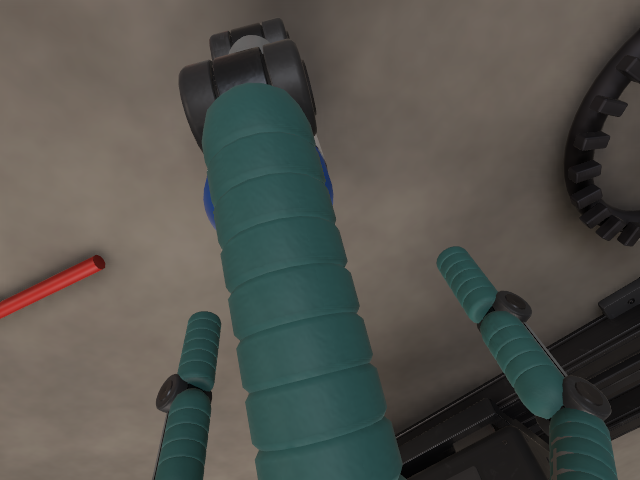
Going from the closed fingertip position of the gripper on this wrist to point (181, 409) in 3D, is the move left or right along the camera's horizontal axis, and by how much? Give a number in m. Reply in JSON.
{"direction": "left", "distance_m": 0.048}

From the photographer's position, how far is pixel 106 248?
13.64 inches

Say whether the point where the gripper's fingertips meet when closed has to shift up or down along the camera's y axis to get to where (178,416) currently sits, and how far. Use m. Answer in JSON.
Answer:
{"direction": "down", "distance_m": 0.070}

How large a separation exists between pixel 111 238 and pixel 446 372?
0.422m

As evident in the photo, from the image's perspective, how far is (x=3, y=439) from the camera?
47.6 centimetres

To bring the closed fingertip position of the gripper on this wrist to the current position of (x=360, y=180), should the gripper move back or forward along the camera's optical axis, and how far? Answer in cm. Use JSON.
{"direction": "forward", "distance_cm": 16.6}

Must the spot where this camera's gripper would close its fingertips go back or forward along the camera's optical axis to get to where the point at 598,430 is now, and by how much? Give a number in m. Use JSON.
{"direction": "back", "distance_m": 0.061}

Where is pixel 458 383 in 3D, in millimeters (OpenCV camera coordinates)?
(186, 193, 537)

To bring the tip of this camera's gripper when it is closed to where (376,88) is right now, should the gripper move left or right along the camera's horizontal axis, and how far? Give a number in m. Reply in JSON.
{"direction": "right", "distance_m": 0.046}

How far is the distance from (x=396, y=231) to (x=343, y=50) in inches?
6.60

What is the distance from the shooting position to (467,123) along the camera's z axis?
32.5 cm

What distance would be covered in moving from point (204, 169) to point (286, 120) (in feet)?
0.926

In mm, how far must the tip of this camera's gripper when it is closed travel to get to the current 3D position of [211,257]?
214

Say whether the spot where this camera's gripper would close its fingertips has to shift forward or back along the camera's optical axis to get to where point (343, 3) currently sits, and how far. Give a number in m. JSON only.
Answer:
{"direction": "forward", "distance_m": 0.089}

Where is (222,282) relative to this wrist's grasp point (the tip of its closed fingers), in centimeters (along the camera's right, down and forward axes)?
(-9.0, 4.5, 20.9)

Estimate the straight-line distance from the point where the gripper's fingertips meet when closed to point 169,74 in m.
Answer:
0.178

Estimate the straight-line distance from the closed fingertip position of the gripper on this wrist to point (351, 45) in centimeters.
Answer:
17.0

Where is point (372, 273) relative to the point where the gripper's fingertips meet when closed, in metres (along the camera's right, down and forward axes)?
(0.057, 0.038, 0.228)

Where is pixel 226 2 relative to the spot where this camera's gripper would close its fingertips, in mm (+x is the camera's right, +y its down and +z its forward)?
(-55, -147, 80)

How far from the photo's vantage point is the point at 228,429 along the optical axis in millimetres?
527
